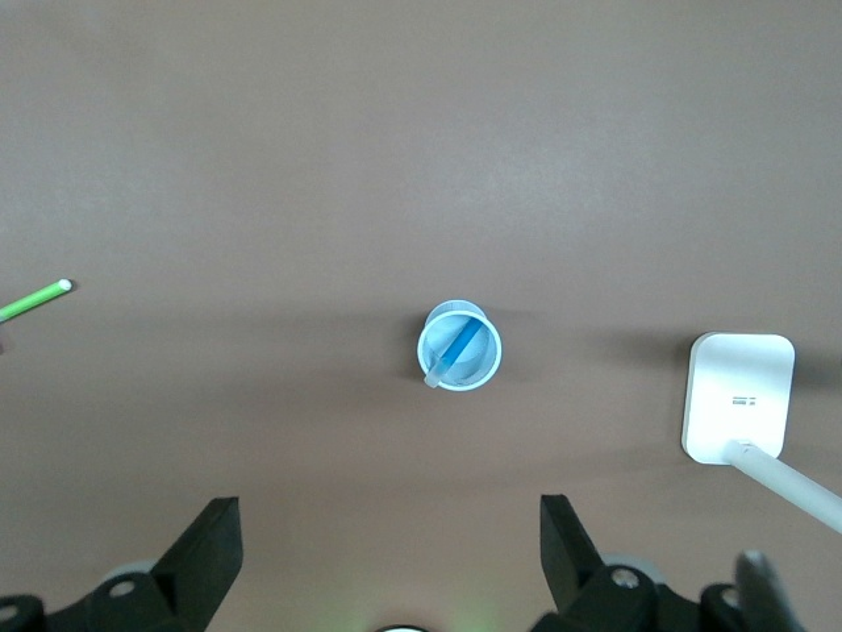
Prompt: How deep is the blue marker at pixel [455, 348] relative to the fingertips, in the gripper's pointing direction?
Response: 42.7 cm.

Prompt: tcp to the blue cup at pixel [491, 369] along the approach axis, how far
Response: 38.6 cm.

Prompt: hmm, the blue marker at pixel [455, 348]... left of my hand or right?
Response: Right.

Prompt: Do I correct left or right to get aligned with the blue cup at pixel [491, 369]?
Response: Right.

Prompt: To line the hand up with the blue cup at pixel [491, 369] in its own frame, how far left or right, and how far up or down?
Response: 8.7 cm to the right, 4.1 cm down.

